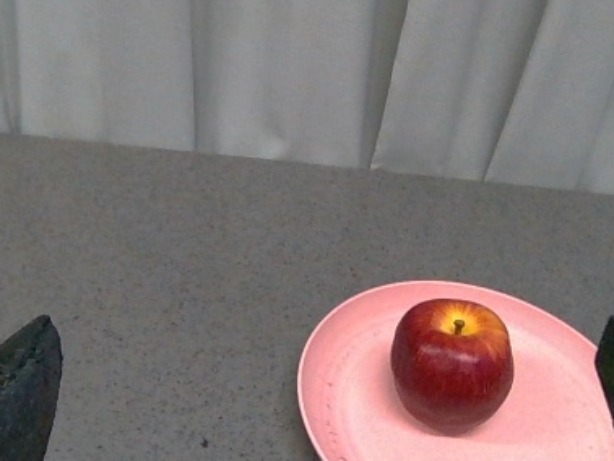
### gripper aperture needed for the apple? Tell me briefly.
Something like 0.07m.

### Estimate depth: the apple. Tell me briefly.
Roughly 0.39m.

